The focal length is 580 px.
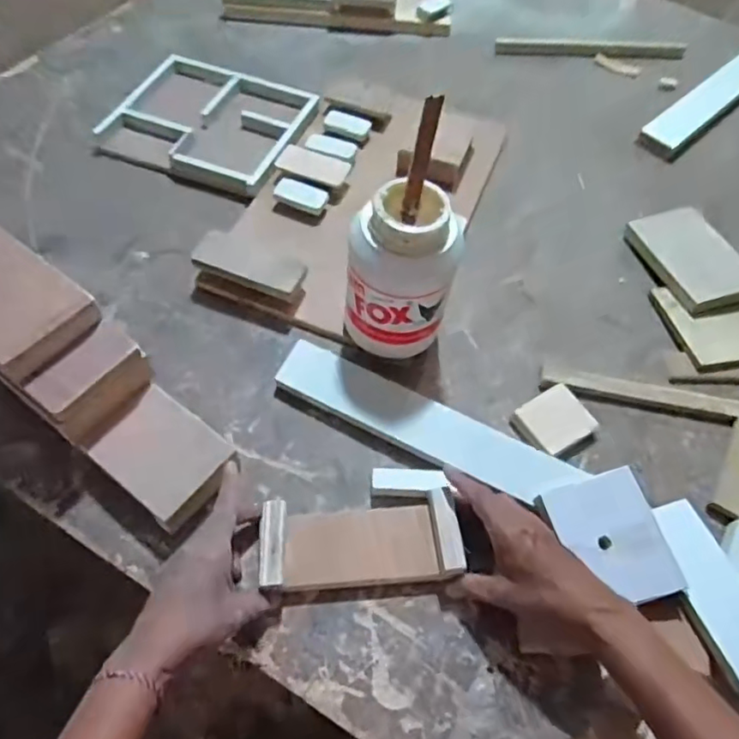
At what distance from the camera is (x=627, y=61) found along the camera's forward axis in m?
0.944

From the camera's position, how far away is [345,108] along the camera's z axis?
0.773 meters

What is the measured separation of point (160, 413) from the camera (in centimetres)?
50.0

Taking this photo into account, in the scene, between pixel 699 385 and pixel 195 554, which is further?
pixel 699 385

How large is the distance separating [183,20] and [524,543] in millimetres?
965

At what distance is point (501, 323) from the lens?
620 millimetres

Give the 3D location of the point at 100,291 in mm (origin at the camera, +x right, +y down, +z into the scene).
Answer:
(-285, -83, 612)

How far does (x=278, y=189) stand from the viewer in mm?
667

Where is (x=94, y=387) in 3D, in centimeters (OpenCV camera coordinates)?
(-22.0, 1.5, 46.1)

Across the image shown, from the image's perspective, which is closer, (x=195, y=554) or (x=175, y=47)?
(x=195, y=554)

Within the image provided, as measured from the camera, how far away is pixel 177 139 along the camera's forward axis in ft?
2.370

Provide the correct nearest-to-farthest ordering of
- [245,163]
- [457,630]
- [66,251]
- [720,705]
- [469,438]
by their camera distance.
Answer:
[720,705], [457,630], [469,438], [66,251], [245,163]

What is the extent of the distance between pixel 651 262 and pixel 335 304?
38.1 cm

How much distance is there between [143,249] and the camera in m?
0.649

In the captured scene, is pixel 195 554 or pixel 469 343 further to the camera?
pixel 469 343

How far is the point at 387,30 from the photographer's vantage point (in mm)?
969

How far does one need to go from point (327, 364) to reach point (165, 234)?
271 mm

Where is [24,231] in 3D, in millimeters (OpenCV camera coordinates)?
(-388, -155, 648)

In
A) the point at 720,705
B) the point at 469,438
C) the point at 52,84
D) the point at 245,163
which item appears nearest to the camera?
the point at 720,705

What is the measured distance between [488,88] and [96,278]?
0.620 metres

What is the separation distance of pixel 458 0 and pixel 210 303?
85.2 centimetres

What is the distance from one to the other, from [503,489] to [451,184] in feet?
1.324

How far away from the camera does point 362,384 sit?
1.776ft
